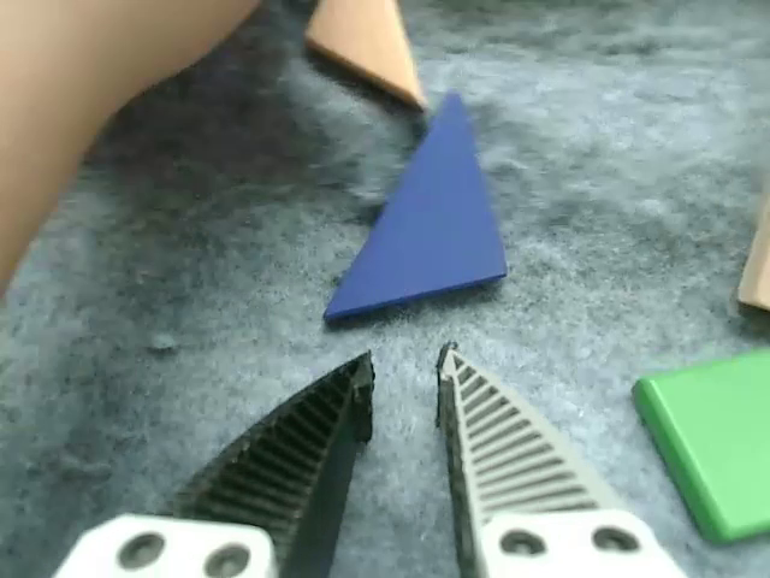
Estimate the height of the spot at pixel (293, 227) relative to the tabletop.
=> approx. 0.0 centimetres
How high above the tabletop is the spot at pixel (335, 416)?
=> approx. 2.7 centimetres
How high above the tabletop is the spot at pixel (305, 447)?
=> approx. 3.7 centimetres
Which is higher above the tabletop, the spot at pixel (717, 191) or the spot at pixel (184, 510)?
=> the spot at pixel (184, 510)
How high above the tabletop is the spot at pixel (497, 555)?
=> approx. 6.2 centimetres
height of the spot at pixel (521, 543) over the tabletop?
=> approx. 5.7 centimetres
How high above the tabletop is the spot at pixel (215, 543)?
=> approx. 6.2 centimetres
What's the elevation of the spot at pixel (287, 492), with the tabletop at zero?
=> approx. 4.7 centimetres
